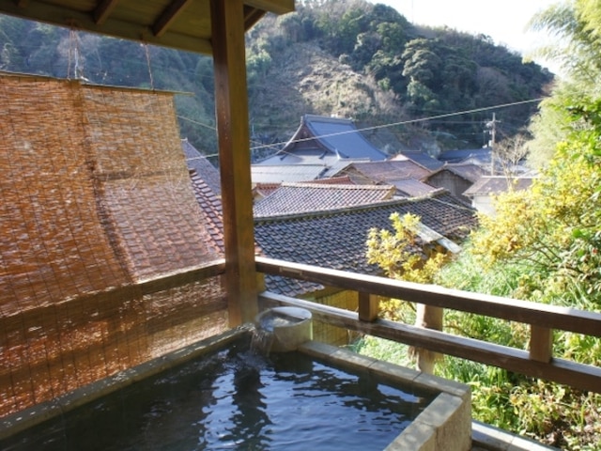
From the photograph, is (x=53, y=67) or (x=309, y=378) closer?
(x=309, y=378)

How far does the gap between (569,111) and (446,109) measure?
30477 millimetres

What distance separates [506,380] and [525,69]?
36.0 meters

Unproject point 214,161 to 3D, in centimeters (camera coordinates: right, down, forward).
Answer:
(-448, -335, 2288)

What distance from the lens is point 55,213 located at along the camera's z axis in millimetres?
2088

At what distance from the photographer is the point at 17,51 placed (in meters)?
16.9

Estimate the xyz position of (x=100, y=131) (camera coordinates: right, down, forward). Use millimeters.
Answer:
(-1050, -494, 2299)

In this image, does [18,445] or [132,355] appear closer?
[18,445]

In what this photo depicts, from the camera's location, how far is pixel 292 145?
2373 centimetres

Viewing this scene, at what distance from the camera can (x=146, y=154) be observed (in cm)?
250

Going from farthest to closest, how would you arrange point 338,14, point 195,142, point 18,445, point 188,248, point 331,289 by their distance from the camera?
point 338,14 → point 195,142 → point 331,289 → point 188,248 → point 18,445

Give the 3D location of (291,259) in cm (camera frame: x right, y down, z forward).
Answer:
(-15, 56, 721)

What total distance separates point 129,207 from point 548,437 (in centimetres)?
247

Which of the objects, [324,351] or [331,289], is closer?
[324,351]

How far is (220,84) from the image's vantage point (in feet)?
8.20

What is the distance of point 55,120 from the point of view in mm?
2141

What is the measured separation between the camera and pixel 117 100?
238cm

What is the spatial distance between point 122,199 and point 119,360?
84cm

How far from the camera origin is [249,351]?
7.89 feet

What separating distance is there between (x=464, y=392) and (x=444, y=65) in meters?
33.1

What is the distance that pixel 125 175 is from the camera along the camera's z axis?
7.83 feet

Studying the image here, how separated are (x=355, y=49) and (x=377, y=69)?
3620 mm

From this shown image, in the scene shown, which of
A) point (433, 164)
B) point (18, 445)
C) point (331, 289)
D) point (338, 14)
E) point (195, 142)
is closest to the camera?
point (18, 445)
